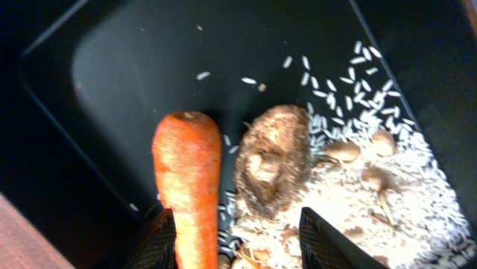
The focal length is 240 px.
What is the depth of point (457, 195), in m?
0.136
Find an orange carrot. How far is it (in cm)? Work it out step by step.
Location: (188, 179)
Edges: (157, 190), (218, 190)
Span in the image = 218 - 157 = 61 px
True span ~ 2.9 cm
Depth = focal length * true span / span in the image = 240 * 2.9 / 61 = 11.4 cm
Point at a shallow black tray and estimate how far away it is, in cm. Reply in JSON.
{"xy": [112, 90], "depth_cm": 13.3}
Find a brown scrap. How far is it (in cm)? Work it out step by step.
Location: (272, 160)
Edges: (273, 107), (273, 218)
Span in the image = 218 - 107 = 111 px
True span ~ 5.6 cm
Depth = focal length * true span / span in the image = 240 * 5.6 / 111 = 12.1 cm
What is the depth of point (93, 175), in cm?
14.4
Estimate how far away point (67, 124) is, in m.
0.139
